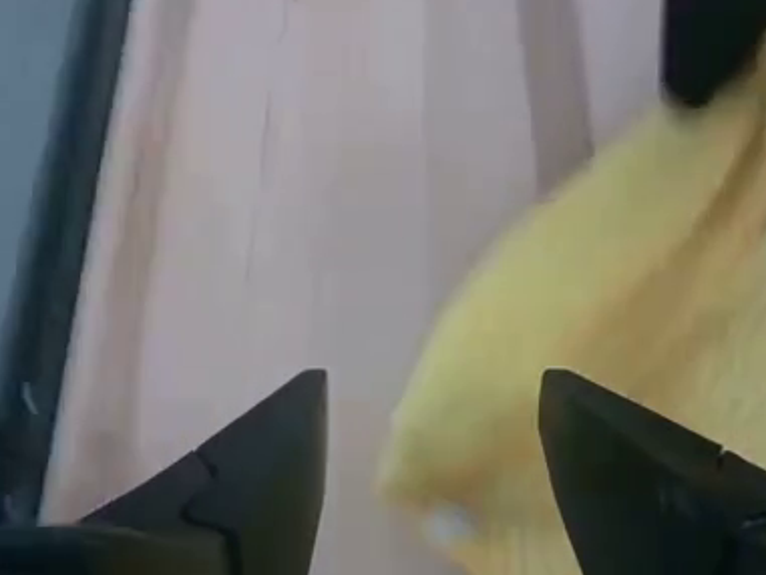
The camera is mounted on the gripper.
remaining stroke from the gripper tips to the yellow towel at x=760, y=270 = 4.8cm.
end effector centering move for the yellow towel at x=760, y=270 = Right 8.2cm, then up 0.4cm.
